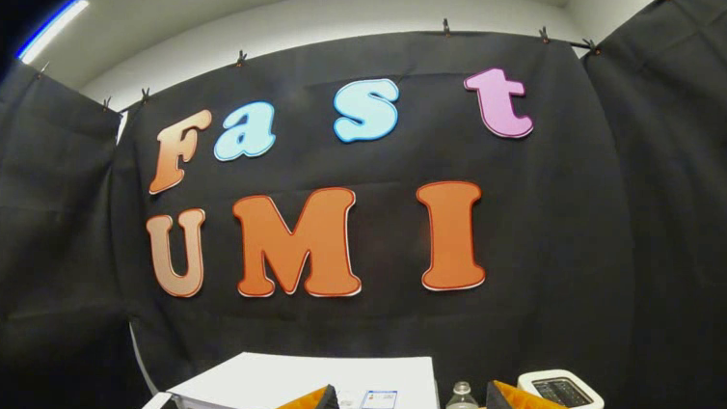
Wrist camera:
**Question:** Guess how far the spot at column 598, row 288 is from the lens. Measure in inches.
**Answer:** Approx. 24.0 inches

**Question:** Checking: how far is the small white appliance at column 561, row 392 from my camera right now? Measure in inches.
**Answer:** Approx. 13.1 inches

**Question:** Could you estimate how far the spot at column 615, row 355 is from the camera? Measure in inches.
**Answer:** Approx. 21.3 inches

**Question:** I want to know how far the spot at column 144, row 235 is from the camera. Measure in inches.
**Answer:** Approx. 33.2 inches

**Question:** The spot at column 411, row 205 nearer to the lens than the spot at column 231, row 407? Answer yes or no.
**Answer:** No

